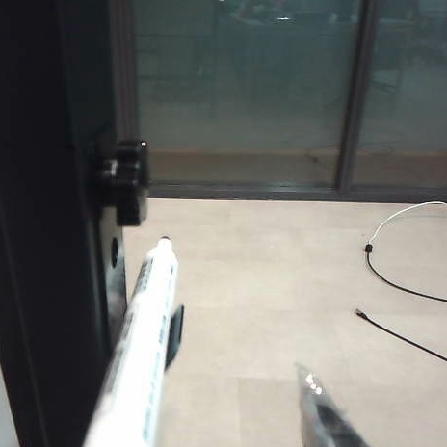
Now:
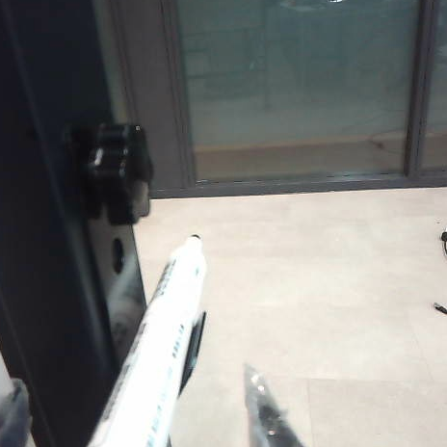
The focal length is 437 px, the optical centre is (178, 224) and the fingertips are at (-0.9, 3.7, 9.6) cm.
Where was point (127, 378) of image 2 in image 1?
[123, 359]
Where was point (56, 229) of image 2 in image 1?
[76, 227]
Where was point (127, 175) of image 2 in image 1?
[138, 185]
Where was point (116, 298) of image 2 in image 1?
[110, 289]
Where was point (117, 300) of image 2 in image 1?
[111, 291]
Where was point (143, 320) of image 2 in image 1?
[128, 310]
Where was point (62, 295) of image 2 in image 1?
[72, 284]
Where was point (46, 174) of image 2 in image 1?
[75, 181]
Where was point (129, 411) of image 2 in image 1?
[128, 386]
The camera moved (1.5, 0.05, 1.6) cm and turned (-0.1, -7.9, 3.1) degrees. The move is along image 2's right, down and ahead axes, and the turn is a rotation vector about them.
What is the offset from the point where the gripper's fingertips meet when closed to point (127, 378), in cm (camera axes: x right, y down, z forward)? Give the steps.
Match in image 1: (123, 359)
Lens distortion: small
With the camera's turn undone = (123, 359) rotated by (0.1, 7.9, -3.1) degrees = (191, 358)
Parallax in x = 191 - 127 = 64 px
Pixels from centre = 191 - 178 = 13 px
Depth = (focal length · move right - pixels from centre · move ahead) / parallax = (437 · 1.5 - 13 · 1.6) / 64 = (655.5 - 20.8) / 64 = 634.7 / 64 = 9.9 cm
Right of the camera = (x - centre x) · depth / focal length = (127 - 178) · 9.9 / 437 = -1.2 cm
Down from the camera = (y - centre y) · depth / focal length = (378 - 224) · 9.9 / 437 = 3.5 cm
From the fingertips = (right, down, depth) - fingertips = (-1.2, 3.5, 9.9) - (-0.9, 3.7, 9.6) = (-0.3, -0.2, 0.3) cm
Would closing now pinch that exact spot? yes
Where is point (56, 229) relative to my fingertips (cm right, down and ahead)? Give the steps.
Match in image 1: (76, 227)
Lens distortion: small
With the camera's turn undone = (76, 227) rotated by (0.1, 7.9, -3.1) degrees = (138, 230)
Parallax in x = 138 - 56 = 82 px
Pixels from centre = 138 - 178 = -40 px
Depth = (focal length · move right - pixels from centre · move ahead) / parallax = (437 · 1.5 - (-40) · 1.6) / 82 = (655.5 - (-64)) / 82 = 719.5 / 82 = 8.8 cm
Right of the camera = (x - centre x) · depth / focal length = (56 - 178) · 8.8 / 437 = -2.5 cm
Down from the camera = (y - centre y) · depth / focal length = (229 - 224) · 8.8 / 437 = 0.1 cm
From the fingertips = (right, down, depth) - fingertips = (-2.5, 0.1, 8.8) - (-0.9, 3.7, 9.6) = (-1.6, -3.6, -0.8) cm
Would closing now pinch that exact spot? no
